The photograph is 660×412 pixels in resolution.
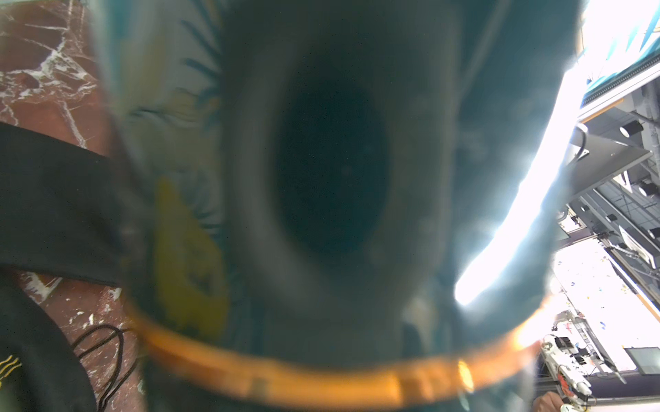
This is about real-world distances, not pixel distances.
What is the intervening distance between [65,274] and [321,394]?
0.381 meters

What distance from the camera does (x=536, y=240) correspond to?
6.6 cm

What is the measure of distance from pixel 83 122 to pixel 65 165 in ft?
0.328

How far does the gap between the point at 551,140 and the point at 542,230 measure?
2.3 cm

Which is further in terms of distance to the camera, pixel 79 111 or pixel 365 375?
pixel 79 111

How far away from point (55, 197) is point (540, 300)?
1.652 feet

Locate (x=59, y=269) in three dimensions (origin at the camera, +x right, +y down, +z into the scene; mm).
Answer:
(-317, 70, 270)

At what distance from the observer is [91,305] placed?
305 millimetres

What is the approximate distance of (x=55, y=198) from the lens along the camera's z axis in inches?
12.38

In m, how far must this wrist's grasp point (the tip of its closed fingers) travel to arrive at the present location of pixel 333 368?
0.052

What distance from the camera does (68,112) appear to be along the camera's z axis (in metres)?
0.388

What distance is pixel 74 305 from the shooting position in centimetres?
29.4

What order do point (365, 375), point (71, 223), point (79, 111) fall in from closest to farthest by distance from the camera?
point (365, 375)
point (71, 223)
point (79, 111)

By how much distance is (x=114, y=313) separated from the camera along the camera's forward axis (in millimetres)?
316

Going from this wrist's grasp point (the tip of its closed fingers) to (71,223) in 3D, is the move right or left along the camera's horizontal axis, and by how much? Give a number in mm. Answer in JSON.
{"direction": "left", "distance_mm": 339}

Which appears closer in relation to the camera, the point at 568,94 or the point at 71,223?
the point at 568,94

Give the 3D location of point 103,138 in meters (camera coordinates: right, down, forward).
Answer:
(-0.396, -0.109, 0.405)

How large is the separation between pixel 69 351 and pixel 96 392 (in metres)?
0.078

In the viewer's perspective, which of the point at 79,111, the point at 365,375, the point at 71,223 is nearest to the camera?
the point at 365,375

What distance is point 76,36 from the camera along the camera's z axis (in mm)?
458

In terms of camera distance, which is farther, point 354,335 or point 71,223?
point 71,223

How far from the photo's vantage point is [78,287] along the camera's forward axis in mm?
304

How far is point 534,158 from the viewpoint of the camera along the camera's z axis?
0.061 metres

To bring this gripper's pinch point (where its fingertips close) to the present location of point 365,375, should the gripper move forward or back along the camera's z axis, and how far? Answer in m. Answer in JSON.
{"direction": "back", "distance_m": 0.049}

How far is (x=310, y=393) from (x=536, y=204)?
8.0cm

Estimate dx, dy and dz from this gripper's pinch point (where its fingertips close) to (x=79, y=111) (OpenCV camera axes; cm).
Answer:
(-43.5, -20.4, 30.5)

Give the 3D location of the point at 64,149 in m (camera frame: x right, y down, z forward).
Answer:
(-0.403, -0.080, 0.351)
